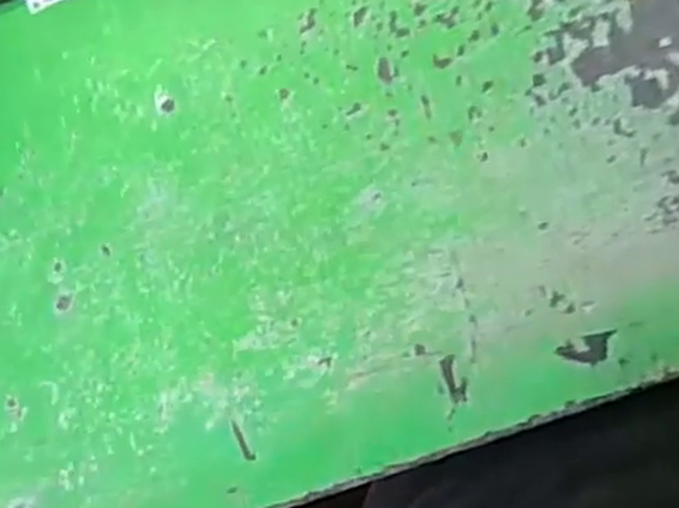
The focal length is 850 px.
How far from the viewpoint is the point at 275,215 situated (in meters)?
0.295

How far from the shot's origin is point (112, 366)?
0.300m

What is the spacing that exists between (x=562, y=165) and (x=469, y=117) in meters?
0.035

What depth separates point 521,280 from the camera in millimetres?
297

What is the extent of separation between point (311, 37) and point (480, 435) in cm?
14.7

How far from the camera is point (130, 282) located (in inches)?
11.71

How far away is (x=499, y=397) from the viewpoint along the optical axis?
0.984 feet

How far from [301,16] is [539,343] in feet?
0.453

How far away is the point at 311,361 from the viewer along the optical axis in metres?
0.300

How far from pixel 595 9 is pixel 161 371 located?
195mm

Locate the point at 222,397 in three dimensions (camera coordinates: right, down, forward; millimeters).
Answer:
(-41, 49, 301)

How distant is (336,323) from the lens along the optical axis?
11.74 inches

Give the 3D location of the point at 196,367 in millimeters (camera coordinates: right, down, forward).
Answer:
(-50, 39, 301)

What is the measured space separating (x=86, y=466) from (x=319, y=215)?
11.9cm

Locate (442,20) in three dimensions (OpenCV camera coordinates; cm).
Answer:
(3.6, -8.1, 29.0)

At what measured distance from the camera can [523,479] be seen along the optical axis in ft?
1.123

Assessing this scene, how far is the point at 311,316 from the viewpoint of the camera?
0.298 m
